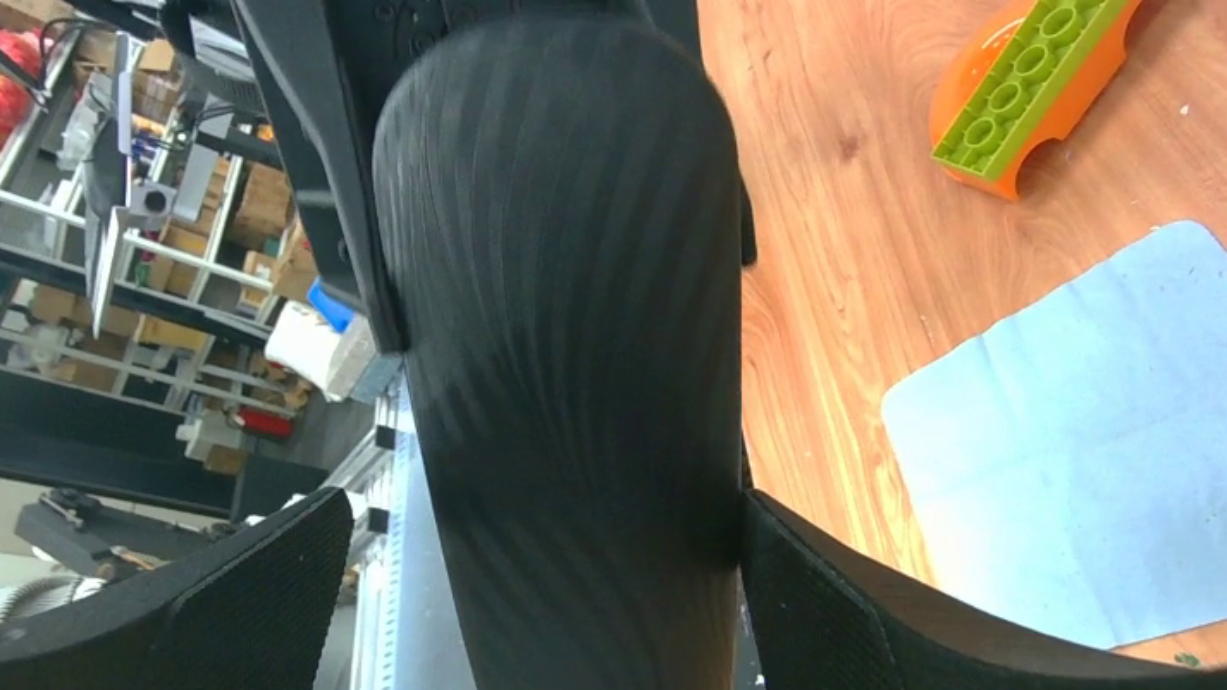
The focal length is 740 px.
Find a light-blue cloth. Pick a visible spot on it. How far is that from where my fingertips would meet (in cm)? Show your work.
Where the fingertips would meet: pixel (540, 506), depth: about 14.9 cm
Light-blue cloth: pixel (1095, 431), depth: about 27.5 cm
Ahead = object depth - fingertip depth = 27.5 - 14.9 = 12.6 cm
Right of the fingertips: about 20.3 cm
Down from the fingertips: about -1.1 cm
Distance = sqrt(ahead^2 + right^2 + down^2) = sqrt(12.6^2 + 20.3^2 + (-1.1)^2) = 23.9 cm
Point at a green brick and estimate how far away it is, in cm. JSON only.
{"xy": [1024, 95], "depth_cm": 30.4}
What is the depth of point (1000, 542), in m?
0.29
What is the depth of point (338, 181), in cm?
13.1
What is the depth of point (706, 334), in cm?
11.9
